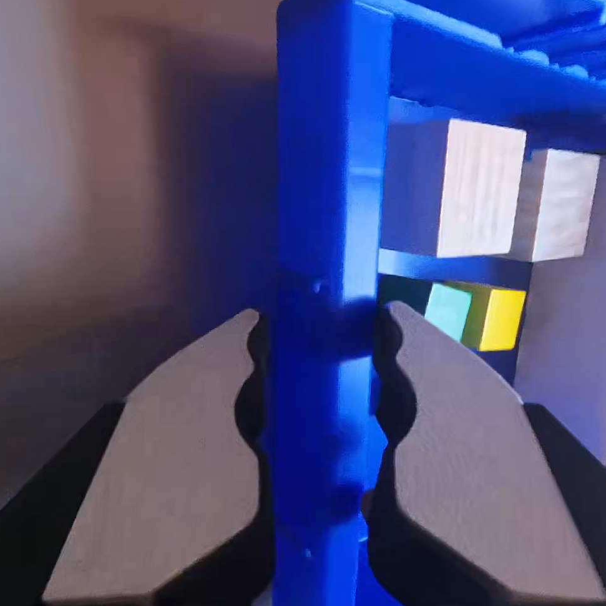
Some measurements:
Would the yellow cube at pixel (502, 319) be farther from the viewpoint than the spot at (366, 304)? Yes.
I'd like the distance from the camera to the light teal cube at pixel (446, 309). About 18.1 cm.
Camera distance of the spot at (191, 201)? About 14.8 cm.
